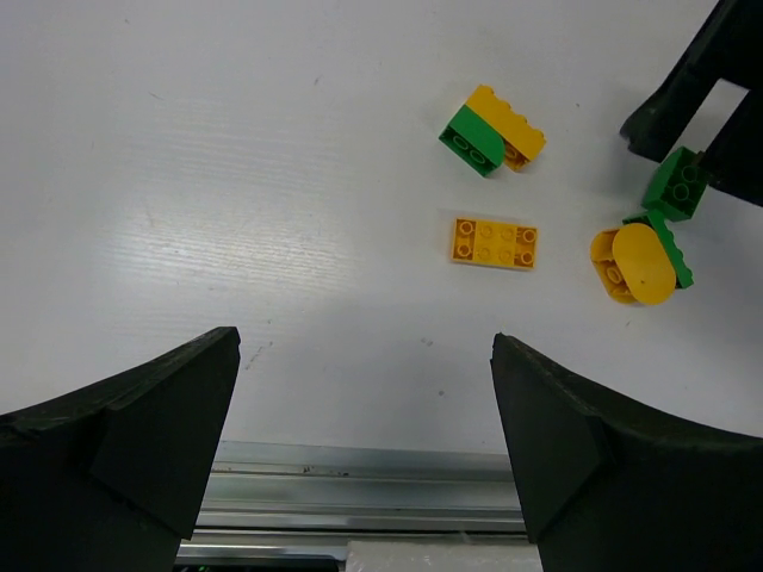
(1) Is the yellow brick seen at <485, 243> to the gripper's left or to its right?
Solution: Going by the photo, right.
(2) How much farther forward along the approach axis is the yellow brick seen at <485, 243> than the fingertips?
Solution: 16 cm.
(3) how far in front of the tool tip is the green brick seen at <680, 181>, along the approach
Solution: Estimated 21 cm.
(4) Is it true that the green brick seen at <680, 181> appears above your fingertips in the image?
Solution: Yes.
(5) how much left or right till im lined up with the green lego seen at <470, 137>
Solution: Looks like 7 cm right.
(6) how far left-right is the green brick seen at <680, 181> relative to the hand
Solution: Roughly 23 cm right for the green brick seen at <680, 181>.
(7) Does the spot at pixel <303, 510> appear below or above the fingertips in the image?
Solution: In the image, the spot at pixel <303, 510> is below the fingertips.
